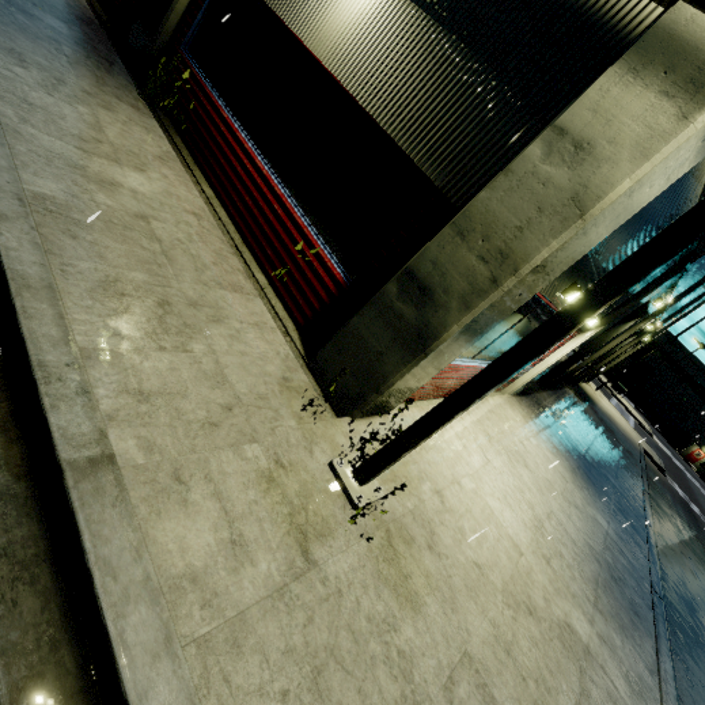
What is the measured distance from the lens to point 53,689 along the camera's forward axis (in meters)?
2.07

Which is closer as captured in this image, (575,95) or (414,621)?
(414,621)

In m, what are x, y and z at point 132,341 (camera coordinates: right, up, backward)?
(-1.84, 0.09, -3.59)

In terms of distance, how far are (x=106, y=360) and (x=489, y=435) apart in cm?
716

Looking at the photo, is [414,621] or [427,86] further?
[427,86]

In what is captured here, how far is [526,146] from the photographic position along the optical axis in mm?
4505

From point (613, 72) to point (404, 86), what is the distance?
232 cm

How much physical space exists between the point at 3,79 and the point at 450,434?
7.48m

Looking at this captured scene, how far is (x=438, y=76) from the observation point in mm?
5070

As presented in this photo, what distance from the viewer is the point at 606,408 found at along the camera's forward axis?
99.0 ft

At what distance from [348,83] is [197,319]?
3.85 metres

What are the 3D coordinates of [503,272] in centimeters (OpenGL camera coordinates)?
(150, 80, -437)

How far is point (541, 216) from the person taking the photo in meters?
4.20

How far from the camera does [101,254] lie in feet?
13.2

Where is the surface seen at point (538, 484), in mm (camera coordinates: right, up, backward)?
(3667, -2600, -8714)

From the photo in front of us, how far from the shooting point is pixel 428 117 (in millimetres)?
5109

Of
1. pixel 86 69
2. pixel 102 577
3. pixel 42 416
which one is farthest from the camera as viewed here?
pixel 86 69

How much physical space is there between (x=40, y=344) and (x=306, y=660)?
2.78 metres

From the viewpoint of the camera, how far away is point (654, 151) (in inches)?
147

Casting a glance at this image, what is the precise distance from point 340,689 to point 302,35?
7.63 metres

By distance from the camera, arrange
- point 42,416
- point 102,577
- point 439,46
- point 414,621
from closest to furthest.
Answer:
point 102,577, point 42,416, point 414,621, point 439,46

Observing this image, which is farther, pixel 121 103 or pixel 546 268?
pixel 121 103

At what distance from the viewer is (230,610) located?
2.72m
